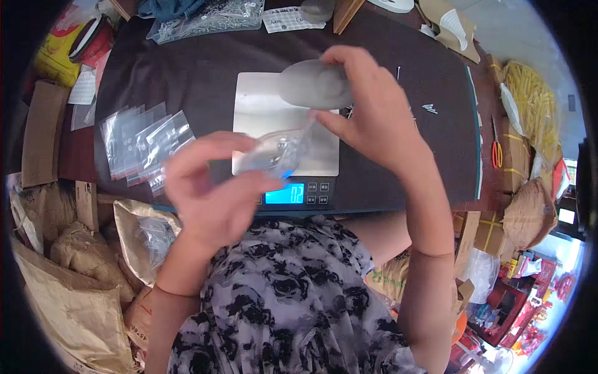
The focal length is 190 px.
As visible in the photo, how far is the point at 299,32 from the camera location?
11.00 inches

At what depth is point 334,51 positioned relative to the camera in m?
0.141

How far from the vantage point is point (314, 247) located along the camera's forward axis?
337 millimetres

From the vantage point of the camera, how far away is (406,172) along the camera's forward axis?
6.39 inches

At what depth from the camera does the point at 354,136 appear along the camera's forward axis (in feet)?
0.553

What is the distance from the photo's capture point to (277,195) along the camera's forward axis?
0.990 ft

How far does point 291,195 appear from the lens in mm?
304

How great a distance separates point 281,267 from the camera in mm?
292

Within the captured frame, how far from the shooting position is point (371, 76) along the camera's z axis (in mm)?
131
